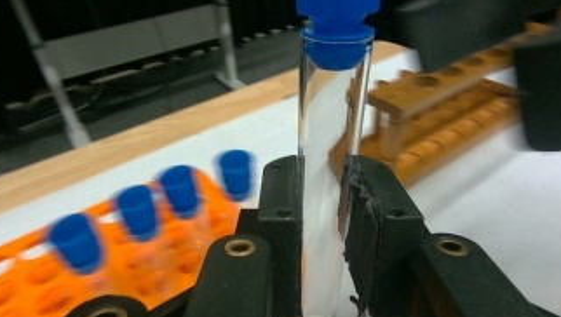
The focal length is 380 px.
depth of the blue cap at pixel <338, 47> (centimetres) = 6.1
pixel <56, 168> depth estimate (centimetres) = 40.2
pixel <187, 51> depth from viewpoint (centimetres) = 225.5
estimated 3D distance, pixel <187, 51> to the blue cap at pixel <338, 47> (centimetres) = 234.3
